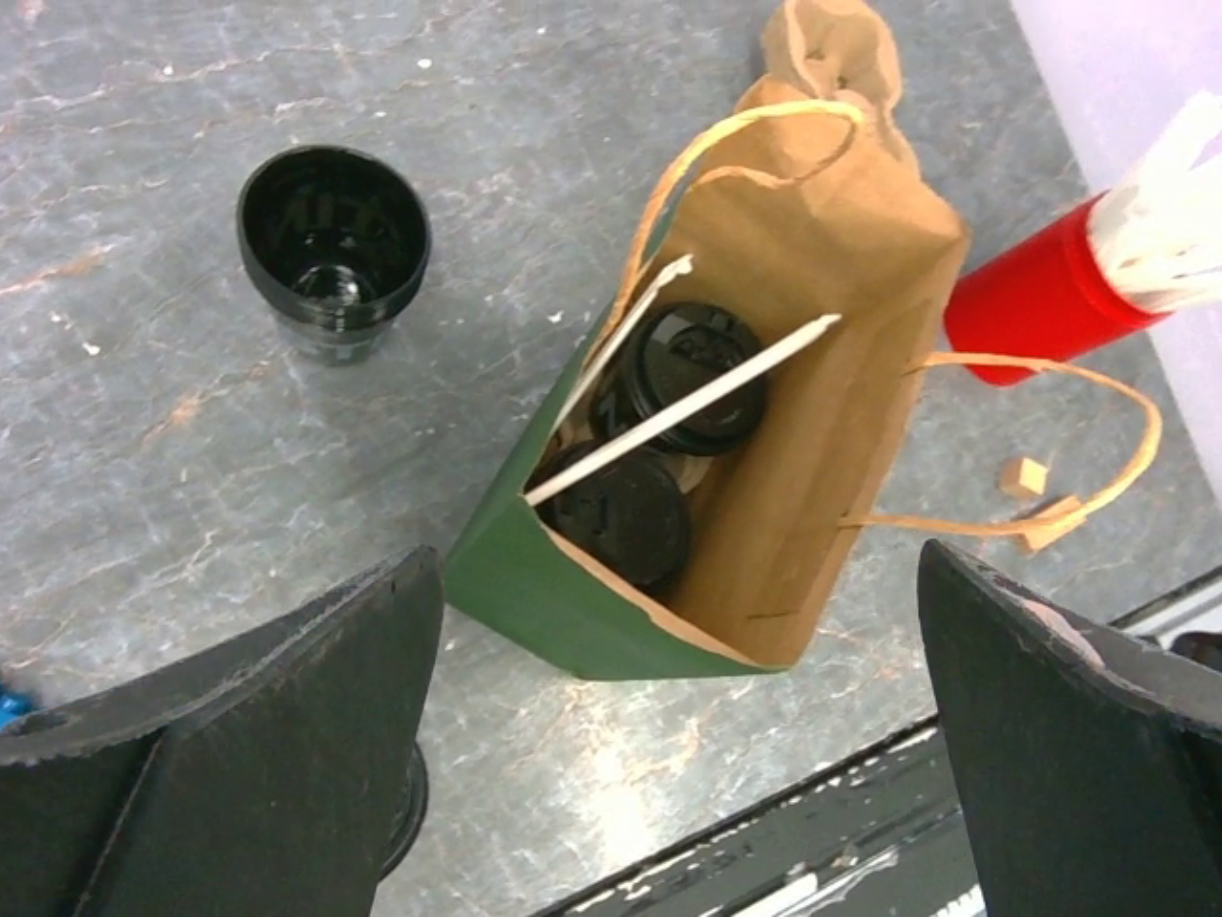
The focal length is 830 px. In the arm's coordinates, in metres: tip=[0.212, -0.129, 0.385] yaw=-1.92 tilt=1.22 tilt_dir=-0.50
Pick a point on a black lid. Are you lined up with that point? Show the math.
Black lid: pixel (621, 514)
Spot straight below the gripper: (434, 675)
Offset right in the image: about 0.073 m
Offset up in the image: about 0.074 m
Image right, in the arm's axes = (cos(yaw), sin(yaw)) = (cos(-1.92), sin(-1.92)) = (-0.342, -0.940)
Image up, in the arm's axes = (-sin(yaw), cos(yaw)) = (0.940, -0.342)
Move = offset right * image right + offset up * image up = 0.073 * (-0.342, -0.940) + 0.074 * (0.940, -0.342) = (0.045, -0.094) m
Target = tip + move = (0.212, -0.129) + (0.045, -0.094) = (0.257, -0.223) m
Length of the move = sqrt(0.045^2 + (-0.094)^2) = 0.104 m
Lined up (within 0.02 m)? 0.104 >= 0.02, so no
